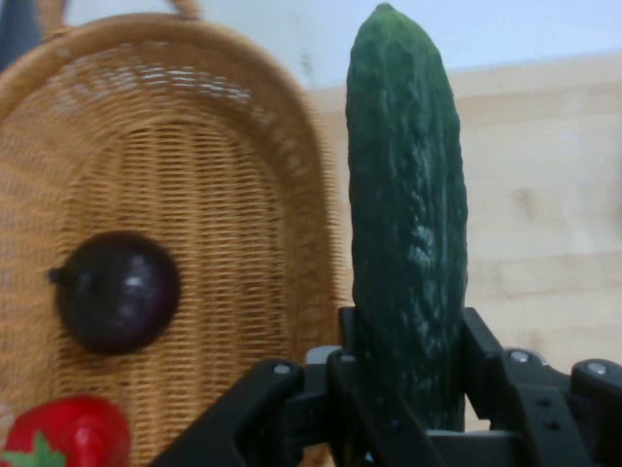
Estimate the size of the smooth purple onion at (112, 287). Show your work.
Actual span ≈ 7.4 cm
Edges: (79, 247), (155, 339)
Span in pixels = √((155 − 79)² + (339 − 247)²) = 119 px
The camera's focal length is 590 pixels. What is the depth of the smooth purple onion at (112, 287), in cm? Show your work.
Distance from the camera = focal length × actual span / span in pixels = 590 × 7.4 / 119 = 36.7 cm
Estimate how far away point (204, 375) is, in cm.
40.5
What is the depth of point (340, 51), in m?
0.448
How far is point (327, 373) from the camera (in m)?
0.140
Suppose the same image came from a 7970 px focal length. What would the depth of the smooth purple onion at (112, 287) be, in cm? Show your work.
Distance from the camera = focal length × actual span / span in pixels = 7970 × 7.4 / 119 = 495.6 cm
